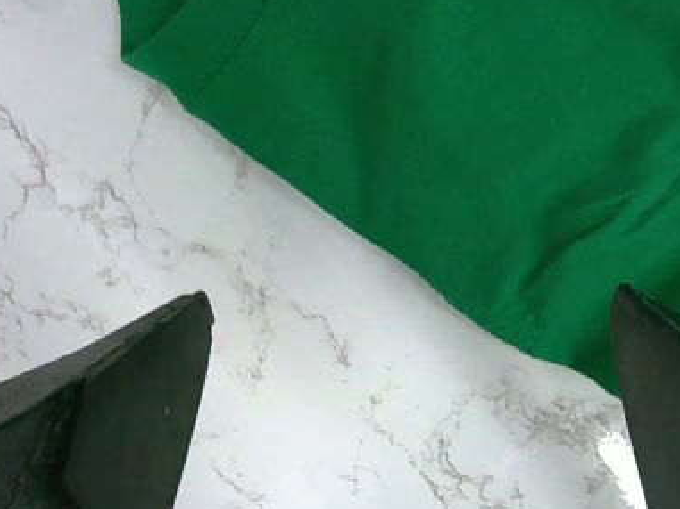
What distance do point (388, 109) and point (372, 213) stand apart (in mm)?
33

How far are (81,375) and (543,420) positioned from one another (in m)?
0.183

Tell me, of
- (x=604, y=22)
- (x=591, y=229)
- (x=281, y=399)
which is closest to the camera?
(x=604, y=22)

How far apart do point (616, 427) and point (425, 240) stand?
0.325ft

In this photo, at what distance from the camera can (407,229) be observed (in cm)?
21.7

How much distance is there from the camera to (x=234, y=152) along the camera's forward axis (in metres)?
0.222

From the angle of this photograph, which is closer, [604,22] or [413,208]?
[604,22]

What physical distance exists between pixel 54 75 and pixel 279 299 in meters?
0.098

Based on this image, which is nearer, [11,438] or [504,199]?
[11,438]

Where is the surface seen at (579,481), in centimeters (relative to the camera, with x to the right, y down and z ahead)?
(8.8, 8.3, 25.1)

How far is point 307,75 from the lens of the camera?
0.203 m

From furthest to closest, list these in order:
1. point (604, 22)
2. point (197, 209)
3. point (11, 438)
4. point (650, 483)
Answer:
point (197, 209) > point (604, 22) > point (650, 483) > point (11, 438)

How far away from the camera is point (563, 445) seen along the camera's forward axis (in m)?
0.246

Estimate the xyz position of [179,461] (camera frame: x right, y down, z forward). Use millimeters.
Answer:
(-29, 38, 134)

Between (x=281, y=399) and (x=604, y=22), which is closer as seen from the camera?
(x=604, y=22)

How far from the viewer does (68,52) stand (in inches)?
8.53

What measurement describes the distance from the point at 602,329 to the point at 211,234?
0.131 m

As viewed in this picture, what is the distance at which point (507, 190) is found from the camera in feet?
0.681

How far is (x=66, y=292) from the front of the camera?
0.817 feet

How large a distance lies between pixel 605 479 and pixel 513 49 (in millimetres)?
159

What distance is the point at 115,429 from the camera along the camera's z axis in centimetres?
10.7

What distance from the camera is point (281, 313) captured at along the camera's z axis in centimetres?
24.1

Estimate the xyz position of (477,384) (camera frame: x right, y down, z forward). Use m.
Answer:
(0.048, 0.045, 0.241)
